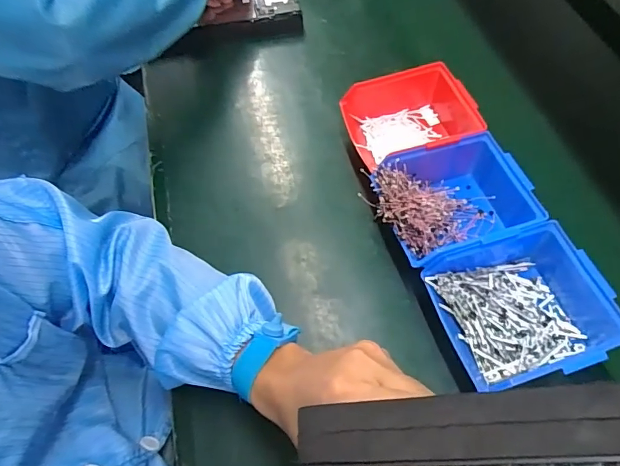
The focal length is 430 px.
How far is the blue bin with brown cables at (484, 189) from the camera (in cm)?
45.1
